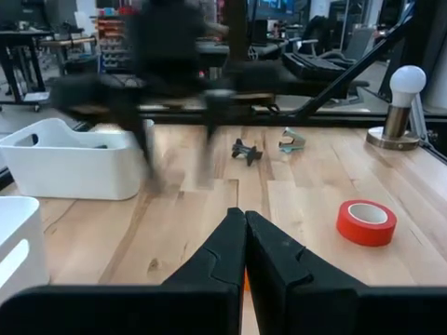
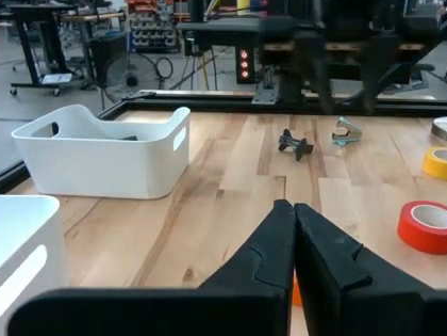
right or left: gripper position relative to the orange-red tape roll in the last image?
left

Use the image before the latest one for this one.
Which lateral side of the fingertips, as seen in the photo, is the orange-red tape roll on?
right

